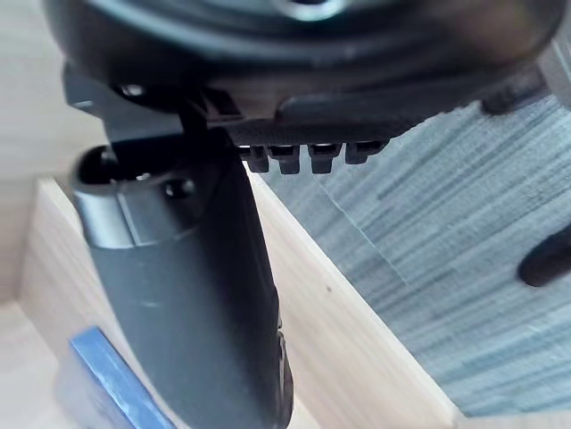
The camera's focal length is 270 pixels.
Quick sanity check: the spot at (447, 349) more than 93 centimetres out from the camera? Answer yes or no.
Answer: no
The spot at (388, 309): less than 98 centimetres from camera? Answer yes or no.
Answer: yes
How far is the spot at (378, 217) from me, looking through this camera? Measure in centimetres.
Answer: approx. 60.8 centimetres
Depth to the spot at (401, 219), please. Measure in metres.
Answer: approx. 0.587 metres
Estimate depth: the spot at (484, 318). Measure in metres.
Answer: approx. 0.563 metres
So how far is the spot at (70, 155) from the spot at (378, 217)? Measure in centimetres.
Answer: approx. 56.1 centimetres
